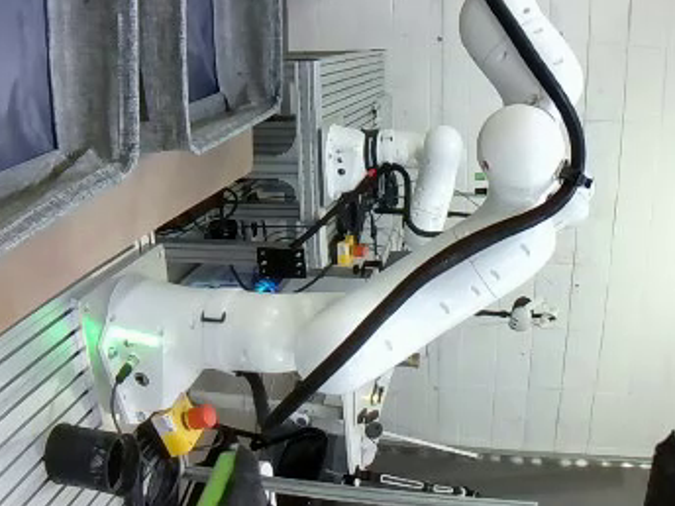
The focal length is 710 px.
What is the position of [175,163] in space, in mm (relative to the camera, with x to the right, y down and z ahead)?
(-199, -109, 854)

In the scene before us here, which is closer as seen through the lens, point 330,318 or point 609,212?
point 330,318

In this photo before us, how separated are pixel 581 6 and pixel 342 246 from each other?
1.985m

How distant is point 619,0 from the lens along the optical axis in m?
3.156

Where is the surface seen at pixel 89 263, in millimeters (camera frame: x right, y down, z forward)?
(-249, 9, 687)

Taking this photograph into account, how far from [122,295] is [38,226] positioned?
48.7 centimetres

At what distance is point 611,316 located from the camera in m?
3.653

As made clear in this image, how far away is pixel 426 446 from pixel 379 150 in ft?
8.473

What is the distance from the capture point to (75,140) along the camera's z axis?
62.3 centimetres

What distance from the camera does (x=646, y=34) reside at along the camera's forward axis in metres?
3.160

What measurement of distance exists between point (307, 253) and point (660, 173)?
7.102 ft

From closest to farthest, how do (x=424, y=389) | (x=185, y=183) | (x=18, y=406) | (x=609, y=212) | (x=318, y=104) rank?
(x=18, y=406)
(x=185, y=183)
(x=318, y=104)
(x=609, y=212)
(x=424, y=389)

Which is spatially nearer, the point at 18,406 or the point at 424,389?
the point at 18,406

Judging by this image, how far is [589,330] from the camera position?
371.4 centimetres

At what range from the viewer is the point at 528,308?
10.931 feet

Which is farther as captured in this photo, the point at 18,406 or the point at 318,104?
the point at 318,104

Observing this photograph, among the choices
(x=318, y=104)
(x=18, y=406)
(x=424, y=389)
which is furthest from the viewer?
(x=424, y=389)

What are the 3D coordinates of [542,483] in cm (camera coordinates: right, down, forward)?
(118.7, 135.7, 391.8)

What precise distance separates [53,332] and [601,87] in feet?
10.185

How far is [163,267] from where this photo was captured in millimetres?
1093

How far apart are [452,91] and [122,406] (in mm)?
2884

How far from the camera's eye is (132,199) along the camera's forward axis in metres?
0.762

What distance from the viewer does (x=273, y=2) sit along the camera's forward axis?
91.3 centimetres
